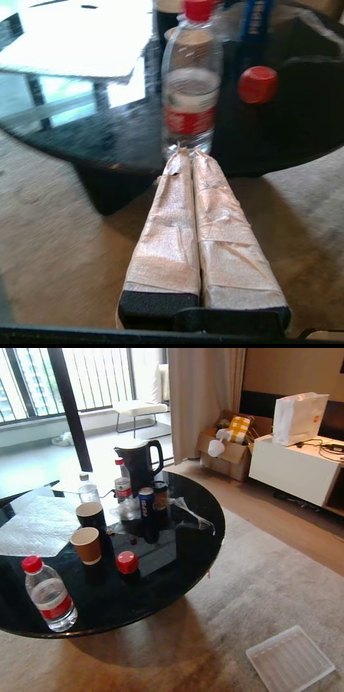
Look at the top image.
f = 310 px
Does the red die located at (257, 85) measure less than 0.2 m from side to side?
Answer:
yep
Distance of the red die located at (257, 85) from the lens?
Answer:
Depth: 528 mm.
